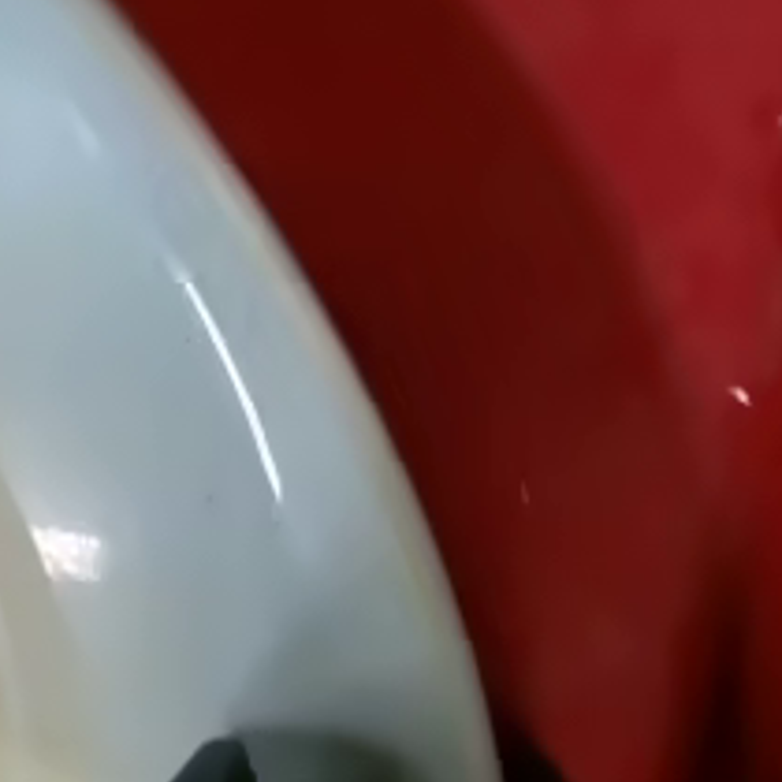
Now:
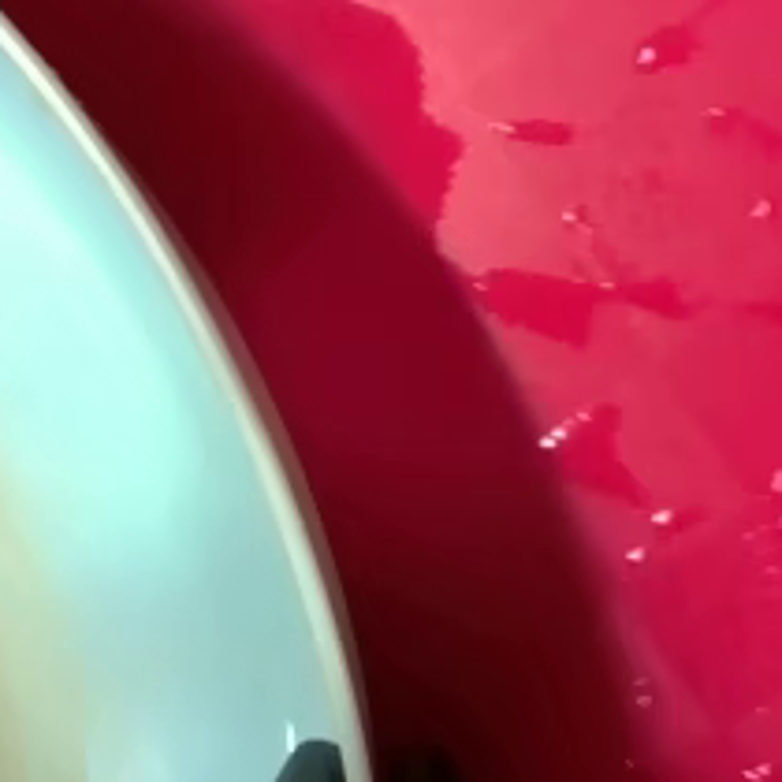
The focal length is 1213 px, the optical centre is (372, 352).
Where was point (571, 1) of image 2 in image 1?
out of view
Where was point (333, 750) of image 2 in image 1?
on the gripper
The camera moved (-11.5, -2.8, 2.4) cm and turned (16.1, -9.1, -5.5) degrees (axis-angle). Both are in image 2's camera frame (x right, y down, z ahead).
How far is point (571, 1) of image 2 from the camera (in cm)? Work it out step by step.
In image 1: out of view, so can't triangulate
Depth by eye ~ 8.8 cm
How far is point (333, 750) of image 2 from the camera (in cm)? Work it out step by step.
In image 1: it moves with the camera, so can't triangulate
Depth by eye ~ 8.7 cm
